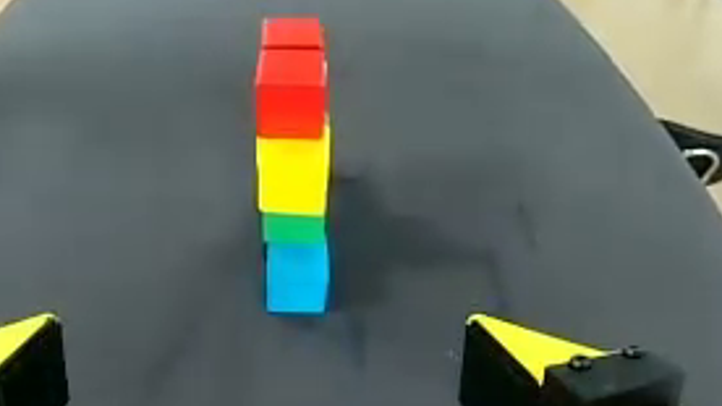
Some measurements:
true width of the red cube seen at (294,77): 1.1 in
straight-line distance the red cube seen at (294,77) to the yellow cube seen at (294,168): 1.6 in
